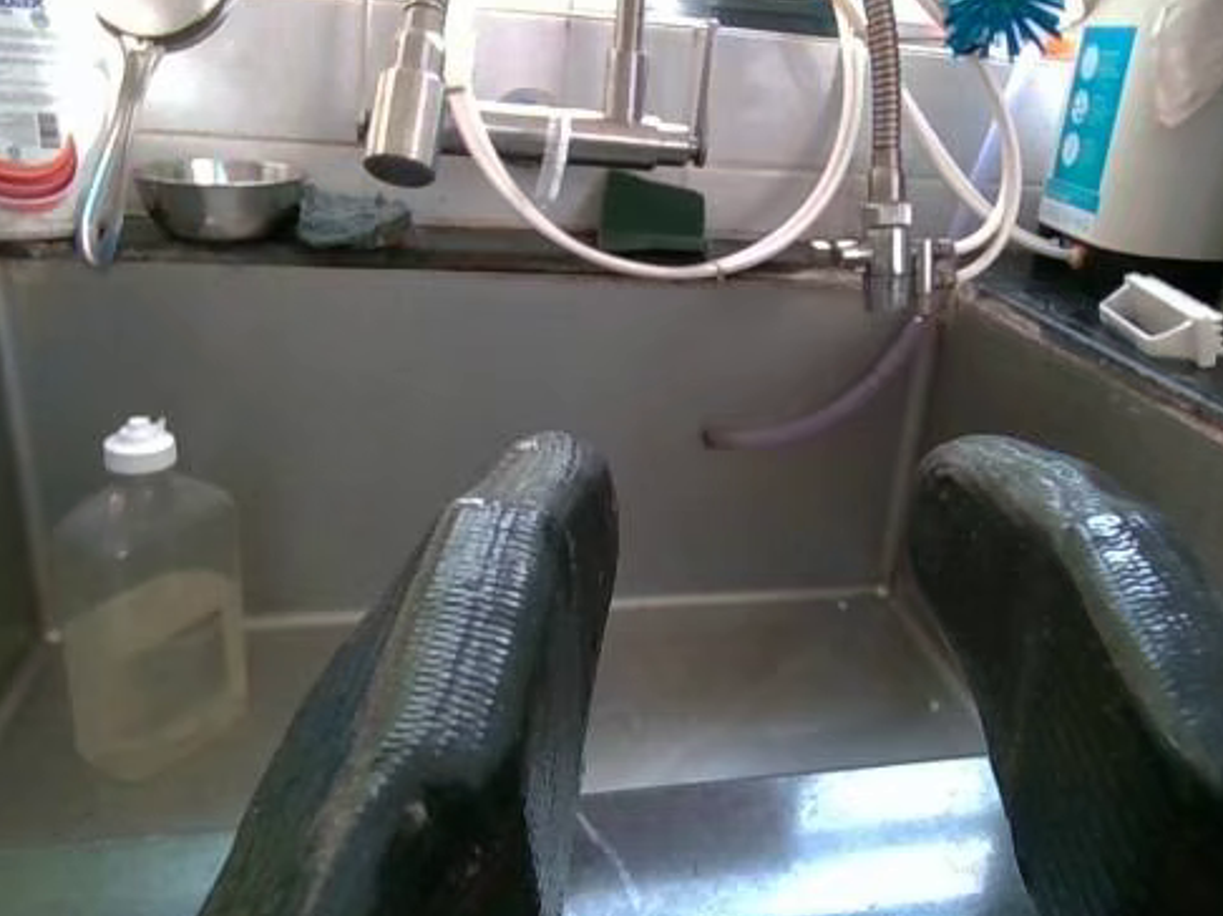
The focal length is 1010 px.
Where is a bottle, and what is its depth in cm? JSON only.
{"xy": [147, 554], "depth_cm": 45.8}
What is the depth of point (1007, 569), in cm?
8.0
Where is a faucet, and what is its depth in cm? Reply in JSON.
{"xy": [902, 265], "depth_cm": 48.2}
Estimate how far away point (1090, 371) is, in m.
0.481
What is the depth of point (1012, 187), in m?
0.523
